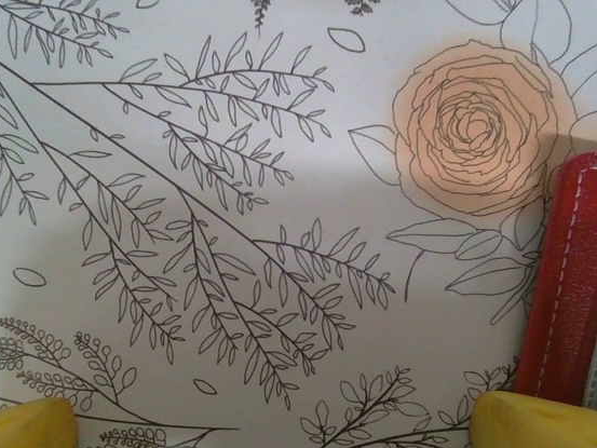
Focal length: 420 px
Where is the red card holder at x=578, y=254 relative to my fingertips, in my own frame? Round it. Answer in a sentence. The red card holder is 0.06 m right, 0.04 m up and 0.01 m forward.
